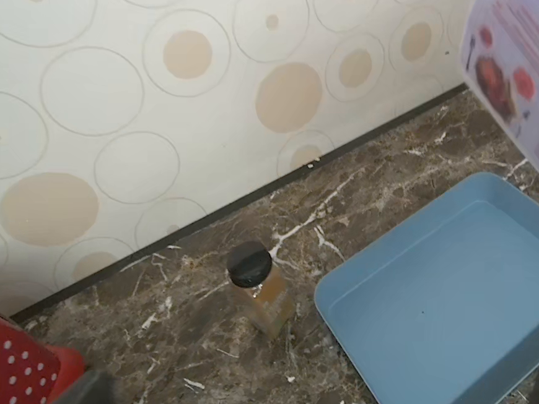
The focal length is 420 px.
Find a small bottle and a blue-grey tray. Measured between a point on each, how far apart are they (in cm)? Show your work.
Small bottle: at (258, 283), depth ≈ 39.7 cm
Blue-grey tray: at (456, 303), depth ≈ 44.7 cm
Offset across the image ≈ 20.8 cm
Depth offset = 44.7 - 39.7 = 5.0 cm
Straight-line distance = √(offset across the image² + depth offset²) = √(20.8² + 5.0²) = 21.4 cm
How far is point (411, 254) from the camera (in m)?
0.497
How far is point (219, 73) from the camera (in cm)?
53.4
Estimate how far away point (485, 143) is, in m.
0.613
